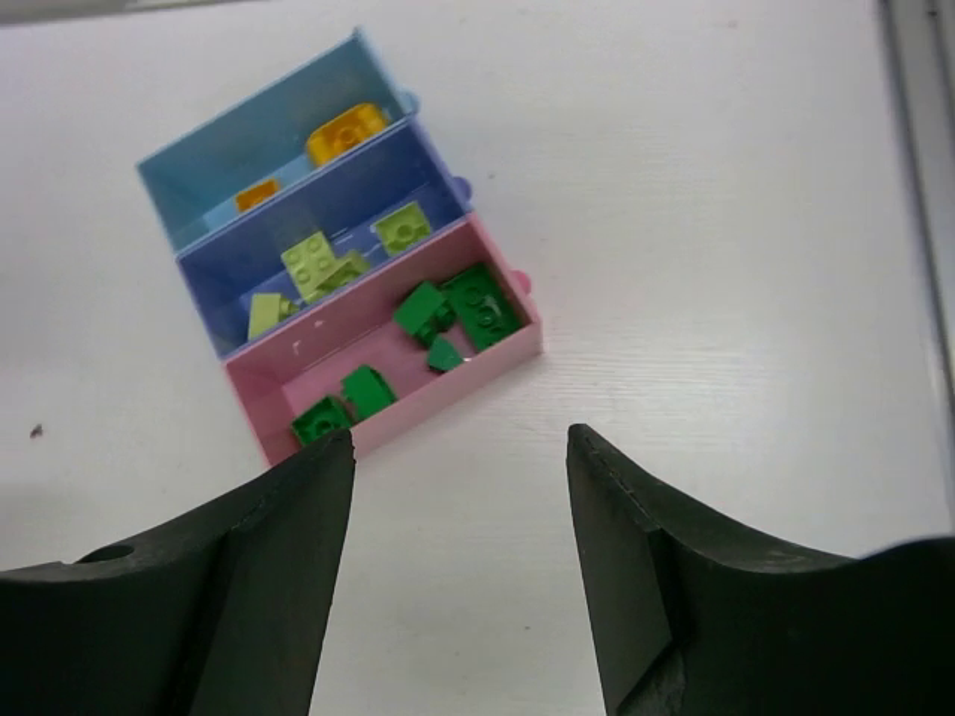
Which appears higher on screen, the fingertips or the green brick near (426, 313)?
In the picture, the green brick near (426, 313) appears higher than the fingertips.

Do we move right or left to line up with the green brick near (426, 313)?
It's left for the green brick near (426, 313).

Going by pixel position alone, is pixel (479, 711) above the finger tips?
No.

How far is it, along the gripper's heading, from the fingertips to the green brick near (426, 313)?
17.3 cm.

